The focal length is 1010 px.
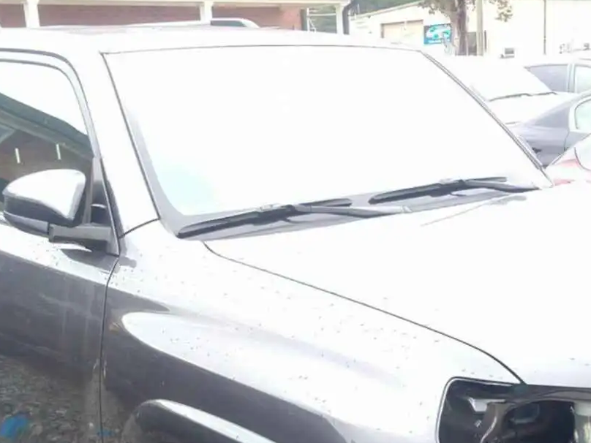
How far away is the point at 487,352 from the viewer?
6.47ft

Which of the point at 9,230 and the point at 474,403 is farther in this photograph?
the point at 9,230

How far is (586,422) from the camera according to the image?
201 cm

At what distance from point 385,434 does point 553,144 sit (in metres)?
8.05

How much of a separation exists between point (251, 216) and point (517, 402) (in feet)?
3.46

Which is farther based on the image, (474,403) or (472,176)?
(472,176)

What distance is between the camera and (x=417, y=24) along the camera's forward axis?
4711cm

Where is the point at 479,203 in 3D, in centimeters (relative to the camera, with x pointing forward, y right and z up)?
(307, 56, 5)

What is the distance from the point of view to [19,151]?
3.30 metres

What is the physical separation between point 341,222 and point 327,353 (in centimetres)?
69

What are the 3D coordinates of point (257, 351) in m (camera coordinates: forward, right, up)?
(2.28, -0.09, -0.30)

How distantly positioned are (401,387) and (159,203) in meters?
1.04

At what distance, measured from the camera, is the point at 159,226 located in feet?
8.92

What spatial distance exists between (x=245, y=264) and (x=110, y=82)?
852mm

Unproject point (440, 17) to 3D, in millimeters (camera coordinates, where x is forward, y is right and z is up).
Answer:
(38746, 5507, 7654)

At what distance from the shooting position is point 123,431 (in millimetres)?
2642

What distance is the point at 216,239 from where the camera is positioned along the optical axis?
2.66 m

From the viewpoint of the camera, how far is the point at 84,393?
2.80 meters

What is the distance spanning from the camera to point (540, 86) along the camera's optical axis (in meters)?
12.9

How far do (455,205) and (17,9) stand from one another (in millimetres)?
17842
